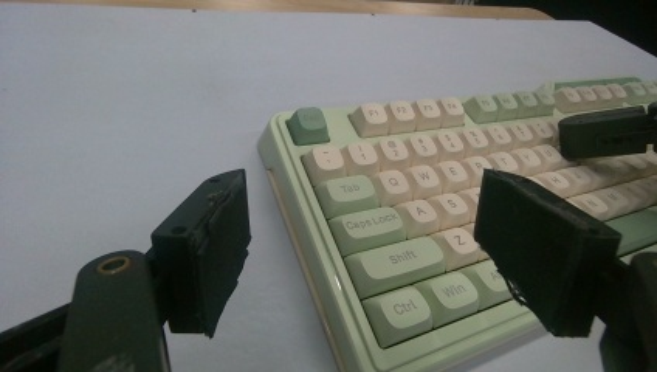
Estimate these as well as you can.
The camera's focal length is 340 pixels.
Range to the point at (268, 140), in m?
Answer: 0.185 metres.
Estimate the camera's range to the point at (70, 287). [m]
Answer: 0.135 metres.
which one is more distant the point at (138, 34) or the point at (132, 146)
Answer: The point at (138, 34).
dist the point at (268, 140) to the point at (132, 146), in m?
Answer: 0.081 metres.
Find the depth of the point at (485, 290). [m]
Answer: 0.133 metres.
